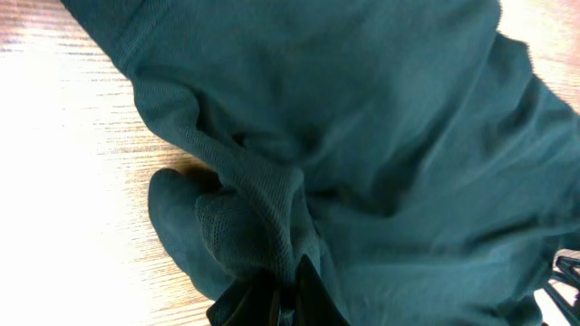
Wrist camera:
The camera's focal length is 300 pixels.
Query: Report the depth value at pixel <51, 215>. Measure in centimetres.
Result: 14.0 centimetres
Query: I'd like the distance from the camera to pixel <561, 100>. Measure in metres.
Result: 0.281 metres
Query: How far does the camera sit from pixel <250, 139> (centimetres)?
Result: 16.9 centimetres
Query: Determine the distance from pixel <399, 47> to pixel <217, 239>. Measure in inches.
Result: 6.5 inches
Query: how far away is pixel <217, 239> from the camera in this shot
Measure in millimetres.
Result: 108 millimetres
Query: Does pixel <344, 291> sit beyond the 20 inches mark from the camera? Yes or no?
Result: no
